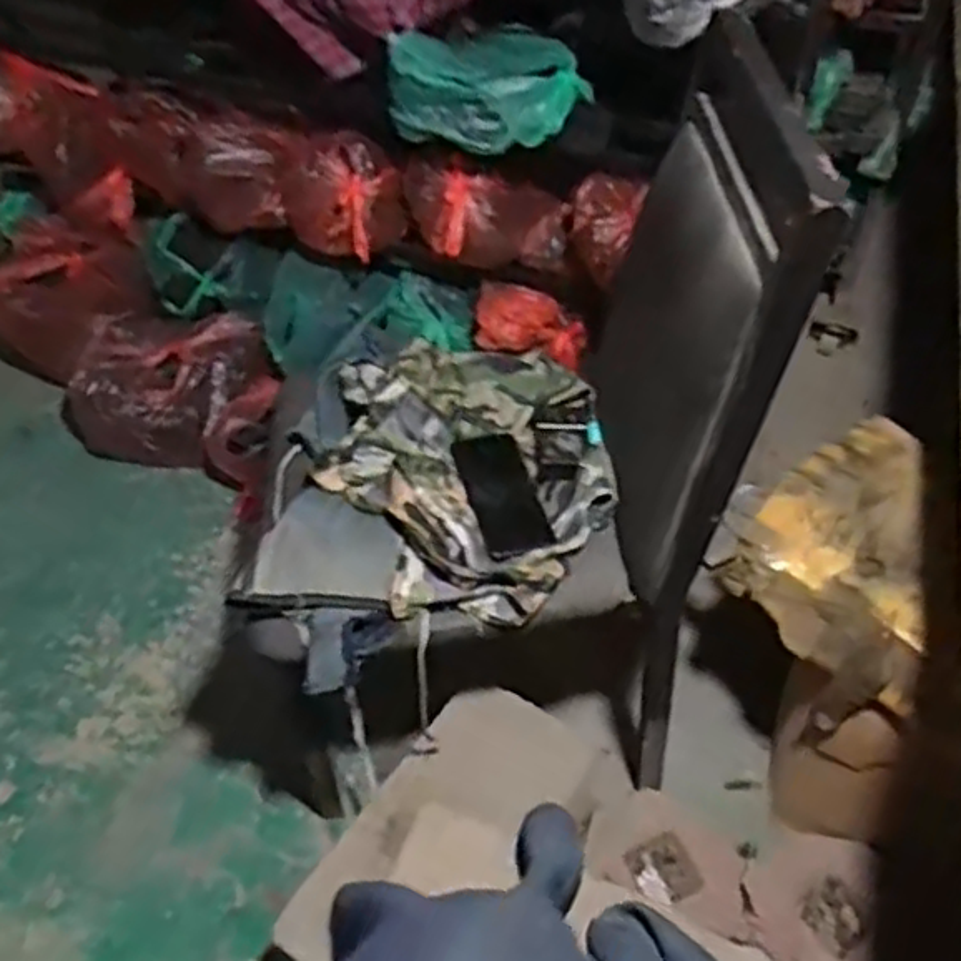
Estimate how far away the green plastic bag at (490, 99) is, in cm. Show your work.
Edges: (388, 96), (592, 86)
Actual span: about 28.2 cm
Span in pixels = sqrt((592 - 388)^2 + (96 - 86)^2) = 204 px
Focal length: about 960 px
Depth = focal length * actual span / span in pixels = 960 * 28.2 / 204 = 132.7 cm
